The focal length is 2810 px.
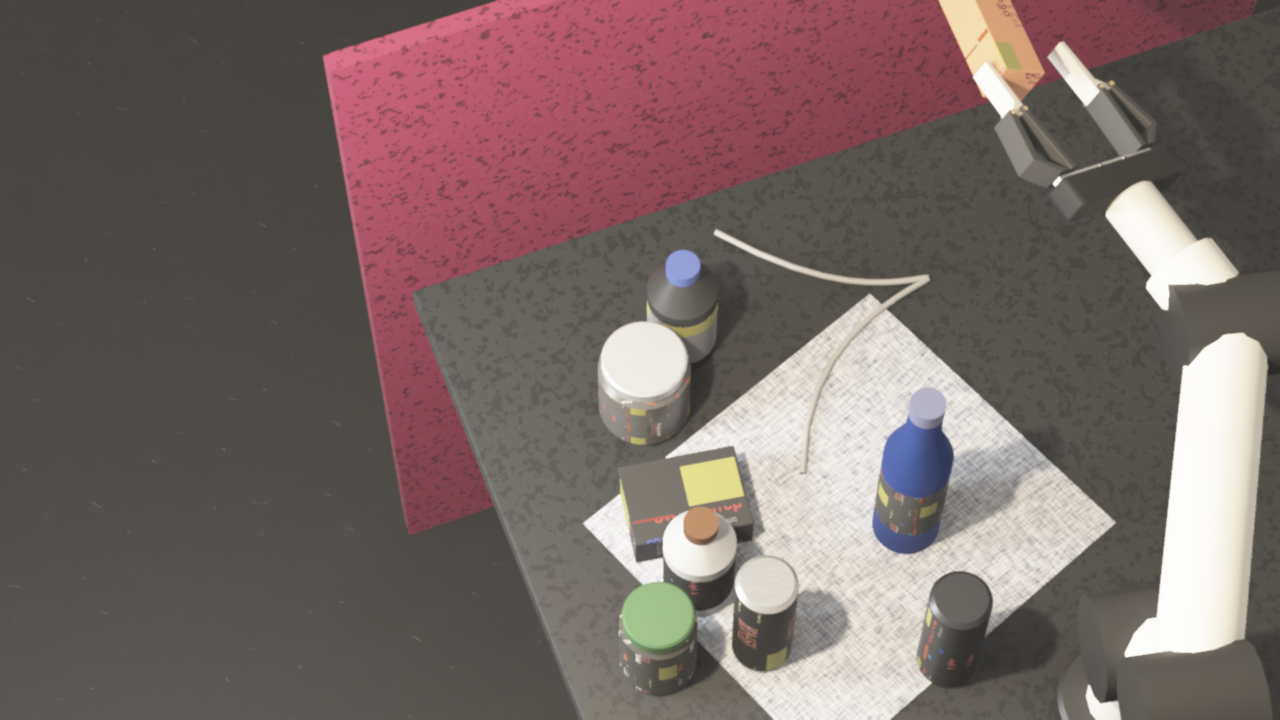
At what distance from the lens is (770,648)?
7.838 feet

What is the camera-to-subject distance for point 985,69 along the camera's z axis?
7.936 feet

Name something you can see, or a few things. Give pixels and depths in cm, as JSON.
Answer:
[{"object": "box", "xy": [681, 493], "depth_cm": 247.9}]

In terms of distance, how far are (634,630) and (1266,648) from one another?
0.560 meters

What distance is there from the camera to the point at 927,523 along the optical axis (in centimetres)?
244.2

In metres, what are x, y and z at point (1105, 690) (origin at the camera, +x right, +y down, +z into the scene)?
(0.372, 0.264, 2.249)

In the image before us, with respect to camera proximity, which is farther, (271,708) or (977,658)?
(271,708)

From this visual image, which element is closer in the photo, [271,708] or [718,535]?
[718,535]

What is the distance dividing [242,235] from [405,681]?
672 mm

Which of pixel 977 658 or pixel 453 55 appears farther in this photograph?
pixel 453 55

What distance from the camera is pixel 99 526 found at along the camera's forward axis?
349.3 centimetres

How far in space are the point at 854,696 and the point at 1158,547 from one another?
309 millimetres

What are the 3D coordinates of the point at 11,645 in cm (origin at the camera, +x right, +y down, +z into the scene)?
(-76.3, 34.7, 341.7)

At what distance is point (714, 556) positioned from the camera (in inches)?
93.68

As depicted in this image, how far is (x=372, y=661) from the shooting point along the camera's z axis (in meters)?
3.406

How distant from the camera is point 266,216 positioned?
3708 mm

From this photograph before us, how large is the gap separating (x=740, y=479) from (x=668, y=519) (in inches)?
2.94

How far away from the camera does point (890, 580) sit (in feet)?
8.134
